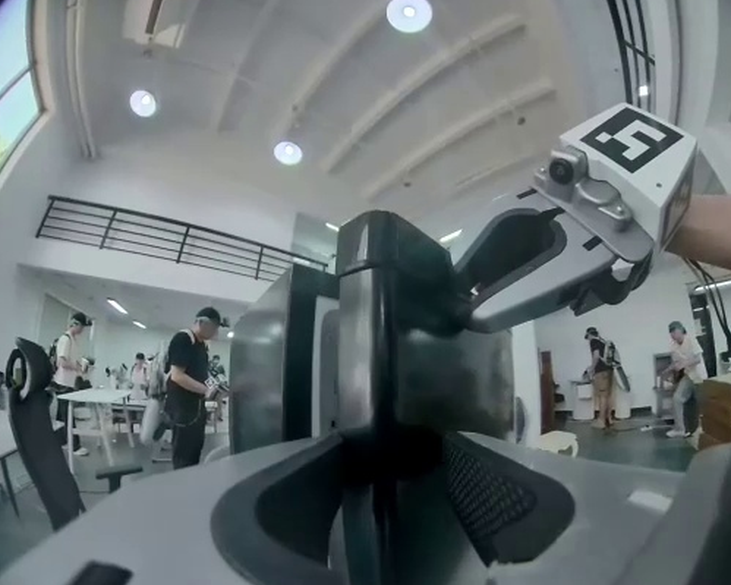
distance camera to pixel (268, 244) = 455 centimetres
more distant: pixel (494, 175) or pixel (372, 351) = pixel (494, 175)
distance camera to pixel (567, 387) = 287 centimetres
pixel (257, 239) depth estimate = 440 centimetres
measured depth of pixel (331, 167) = 521 centimetres
